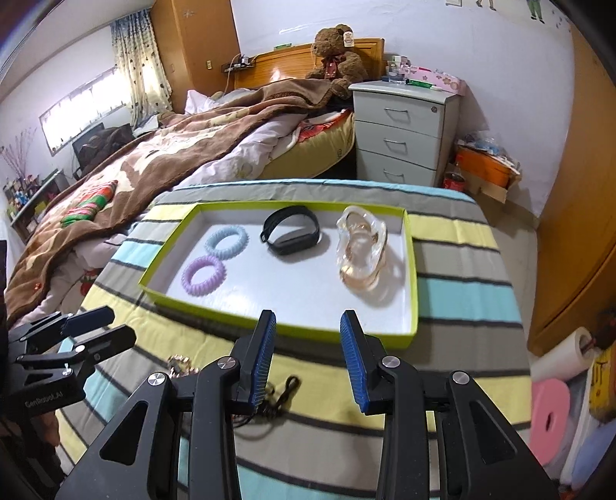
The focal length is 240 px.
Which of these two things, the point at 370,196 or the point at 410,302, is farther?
the point at 370,196

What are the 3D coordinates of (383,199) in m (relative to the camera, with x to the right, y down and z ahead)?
(0.108, -0.082, 0.312)

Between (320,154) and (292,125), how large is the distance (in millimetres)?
162

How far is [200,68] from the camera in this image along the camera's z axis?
1406mm

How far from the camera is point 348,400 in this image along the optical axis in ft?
0.507

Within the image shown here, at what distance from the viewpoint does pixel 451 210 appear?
11.21 inches

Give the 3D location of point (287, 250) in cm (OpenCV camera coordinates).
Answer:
(-2.0, -0.8, 25.4)

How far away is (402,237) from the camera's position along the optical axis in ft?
0.841

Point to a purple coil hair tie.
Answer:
(203,275)

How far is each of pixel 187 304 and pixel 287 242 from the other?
11.8cm

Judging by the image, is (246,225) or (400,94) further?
(400,94)

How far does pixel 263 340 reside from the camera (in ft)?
0.295

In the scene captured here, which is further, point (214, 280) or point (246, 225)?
point (246, 225)

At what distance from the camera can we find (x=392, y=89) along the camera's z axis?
2.249 ft

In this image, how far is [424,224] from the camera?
27.1cm

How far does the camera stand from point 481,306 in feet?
0.603

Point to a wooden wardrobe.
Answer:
(578, 192)

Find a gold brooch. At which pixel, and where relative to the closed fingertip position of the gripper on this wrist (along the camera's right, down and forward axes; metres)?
(180, 364), offset (-0.118, 0.062, 0.054)

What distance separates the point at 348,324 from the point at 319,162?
900mm

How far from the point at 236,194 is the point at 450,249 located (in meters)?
0.325

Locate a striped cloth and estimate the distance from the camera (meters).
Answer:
[462,269], 0.218 meters

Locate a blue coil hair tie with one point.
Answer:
(226, 239)

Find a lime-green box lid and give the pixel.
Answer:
(282, 327)
